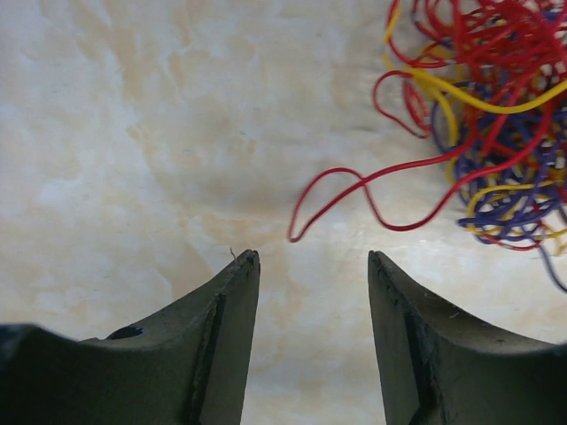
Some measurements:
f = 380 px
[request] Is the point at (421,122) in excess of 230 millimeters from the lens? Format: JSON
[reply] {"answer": false}
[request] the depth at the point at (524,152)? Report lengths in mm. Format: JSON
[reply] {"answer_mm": 114}
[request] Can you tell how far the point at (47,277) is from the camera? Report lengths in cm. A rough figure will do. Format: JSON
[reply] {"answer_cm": 21}
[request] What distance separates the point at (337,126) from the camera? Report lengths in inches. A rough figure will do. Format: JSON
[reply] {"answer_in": 7}
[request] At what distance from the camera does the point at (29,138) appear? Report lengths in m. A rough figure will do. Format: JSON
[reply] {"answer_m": 0.19}
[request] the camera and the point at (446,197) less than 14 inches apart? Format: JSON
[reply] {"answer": true}
